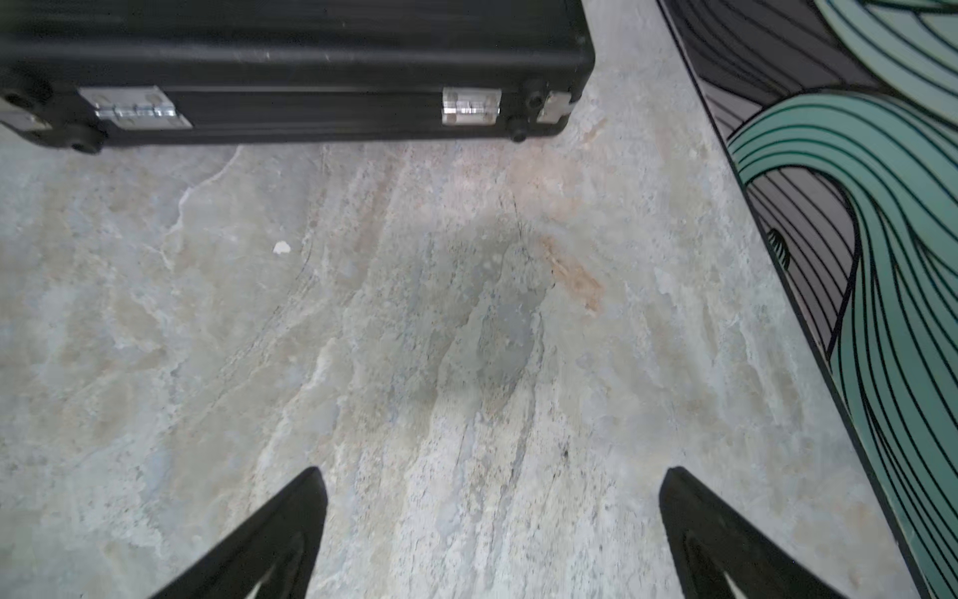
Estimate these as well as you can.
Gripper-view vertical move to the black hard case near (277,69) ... Up.
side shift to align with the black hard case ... Left: 10 cm.
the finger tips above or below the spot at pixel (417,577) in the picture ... Above.
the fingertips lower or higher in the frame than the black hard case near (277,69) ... Lower.
